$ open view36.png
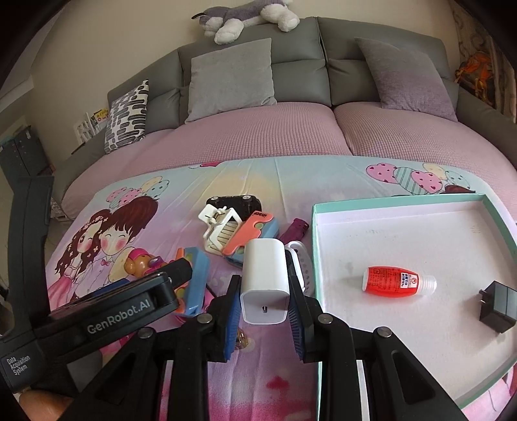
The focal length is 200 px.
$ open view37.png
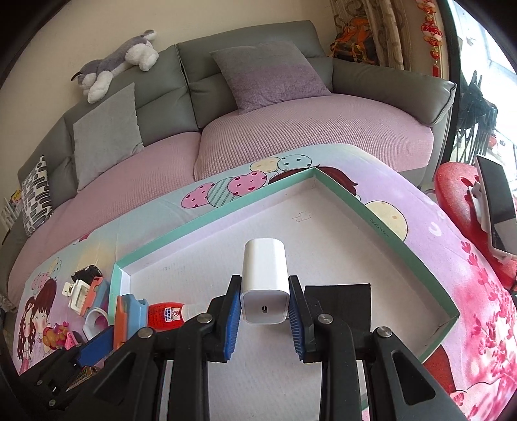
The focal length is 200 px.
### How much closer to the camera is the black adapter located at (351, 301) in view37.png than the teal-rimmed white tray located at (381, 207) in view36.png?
2.9 inches

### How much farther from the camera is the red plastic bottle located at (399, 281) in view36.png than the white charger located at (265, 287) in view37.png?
1.3 inches

